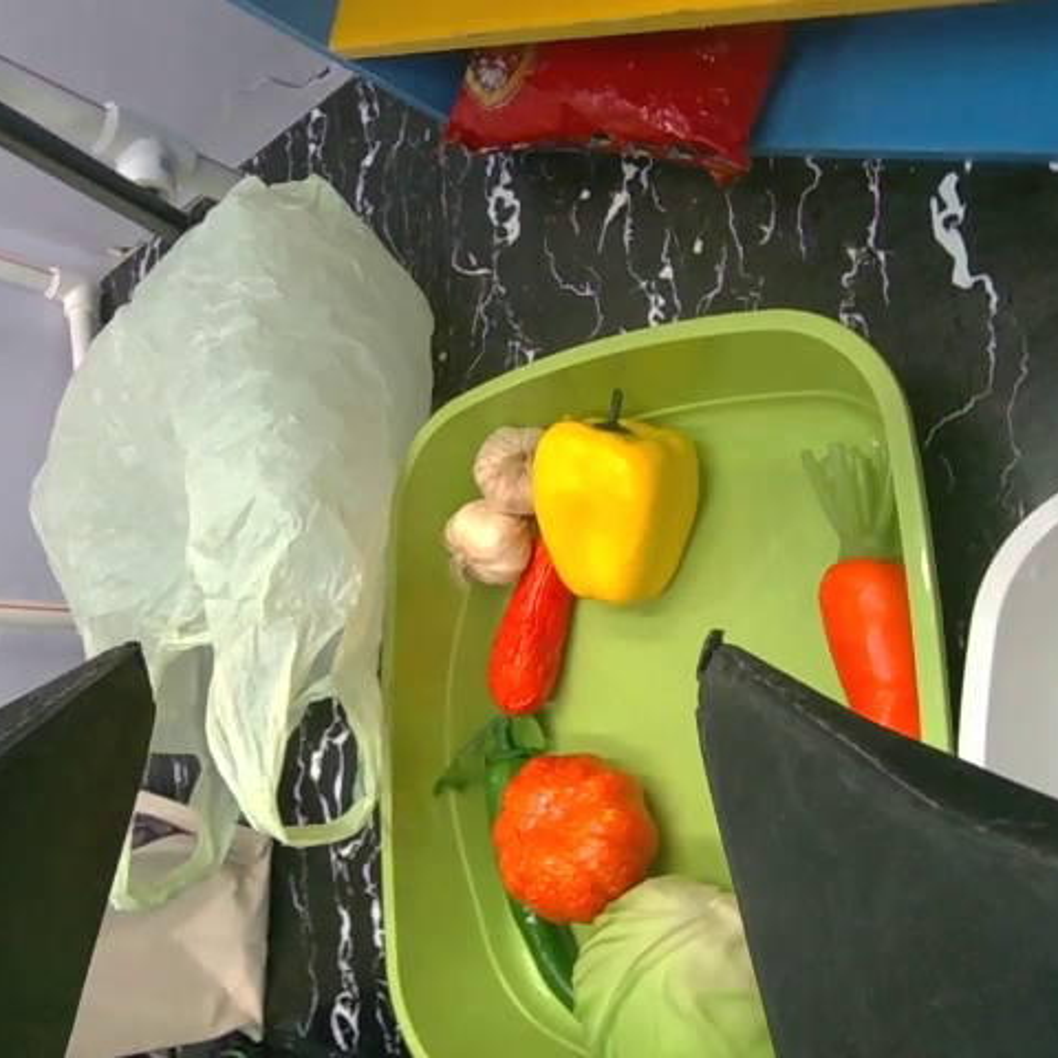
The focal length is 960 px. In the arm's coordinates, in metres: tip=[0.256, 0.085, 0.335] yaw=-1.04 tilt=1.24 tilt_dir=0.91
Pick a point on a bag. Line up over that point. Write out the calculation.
Bag: at (245, 419)
Spot straight below the gripper: (962, 693)
Error right in the image ≈ -0.285 m
Error up in the image ≈ 0.142 m
Image right, in the arm's axes = (cos(yaw), sin(yaw)) = (cos(-1.04), sin(-1.04)) = (0.506, -0.862)
Image up, in the arm's axes = (-sin(yaw), cos(yaw)) = (0.862, 0.506)
Move = error right * image right + error up * image up = -0.285 * (0.506, -0.862) + 0.142 * (0.862, 0.506) = (-0.022, 0.318) m
Goal = tip + move = (0.256, 0.085) + (-0.022, 0.318) = (0.234, 0.403) m
Length of the move = sqrt((-0.022)^2 + 0.318^2) = 0.319 m
Lined up to begin with (within 0.02 m)? 0.319 >= 0.02, so no
